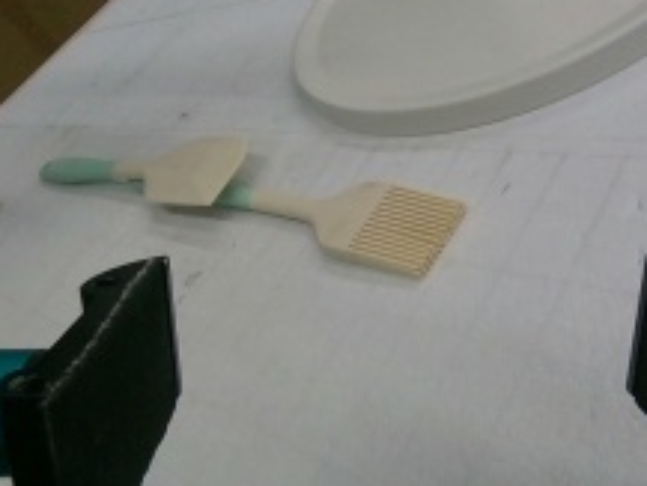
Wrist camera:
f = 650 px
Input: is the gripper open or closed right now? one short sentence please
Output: the gripper is open.
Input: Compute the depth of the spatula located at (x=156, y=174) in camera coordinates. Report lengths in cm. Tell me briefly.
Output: Roughly 30.6 centimetres from the viewpoint.
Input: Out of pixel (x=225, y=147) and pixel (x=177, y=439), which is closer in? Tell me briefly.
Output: Closer: pixel (x=177, y=439)
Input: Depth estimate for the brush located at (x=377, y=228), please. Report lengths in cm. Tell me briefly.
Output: Depth: 21.2 centimetres.
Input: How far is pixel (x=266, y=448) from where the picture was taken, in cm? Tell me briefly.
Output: Around 18.3 centimetres.
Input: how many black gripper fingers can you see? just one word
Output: two
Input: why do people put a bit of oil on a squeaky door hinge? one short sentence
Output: oil cuts the friction between the metal parts so the hinge moves quietly.
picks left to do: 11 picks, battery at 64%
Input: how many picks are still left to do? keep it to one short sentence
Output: there are 11 picks left to do.
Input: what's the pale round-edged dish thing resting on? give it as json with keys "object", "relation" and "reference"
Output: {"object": "pale round-edged dish", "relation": "on", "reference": "white surface"}
